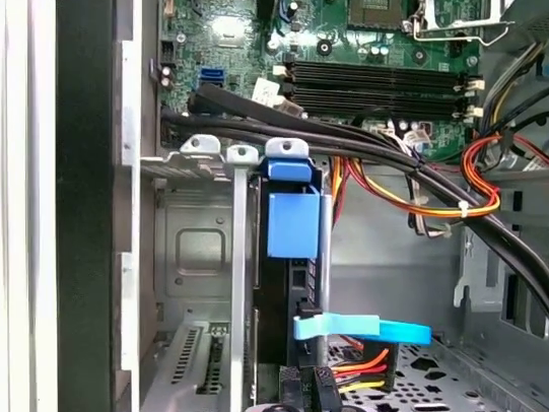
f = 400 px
Which has more distance from the camera: the surface at (x=198, y=163) or the disk @ (x=292, y=231)?
My answer is the surface at (x=198, y=163).
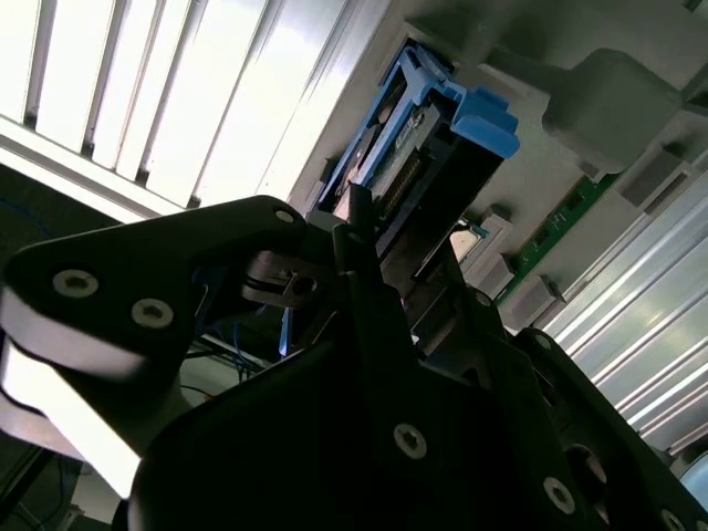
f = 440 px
Which has more distance from the camera: the disk @ (x=437, y=133) or the surface at (x=407, y=346)?
My answer is the disk @ (x=437, y=133).
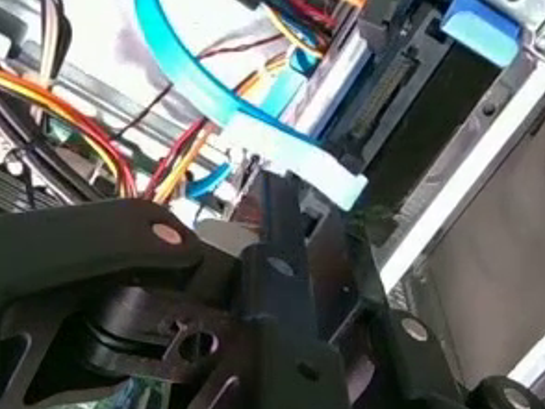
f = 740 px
Which has more distance from the camera: the surface at (x=286, y=345) or the surface at (x=342, y=104)?
My answer is the surface at (x=342, y=104).
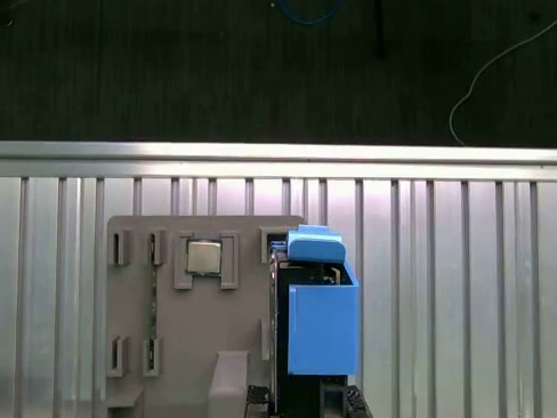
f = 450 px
Which has more distance from the camera: the disk @ (x=311, y=306) or the grey fixture plate @ (x=191, y=330)?
My answer is the grey fixture plate.
